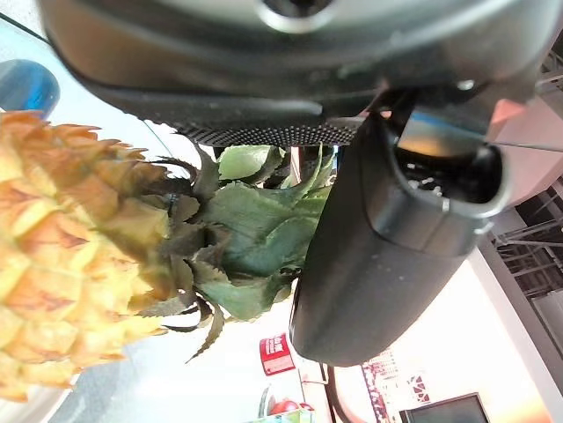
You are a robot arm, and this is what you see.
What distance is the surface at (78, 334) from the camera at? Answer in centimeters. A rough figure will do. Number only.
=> 9
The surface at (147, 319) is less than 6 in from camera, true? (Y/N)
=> Y
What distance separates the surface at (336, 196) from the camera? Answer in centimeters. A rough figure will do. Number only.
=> 7
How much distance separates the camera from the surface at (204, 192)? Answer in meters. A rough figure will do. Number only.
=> 0.10
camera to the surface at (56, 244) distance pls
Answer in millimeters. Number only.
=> 76
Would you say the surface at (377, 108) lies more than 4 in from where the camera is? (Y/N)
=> N
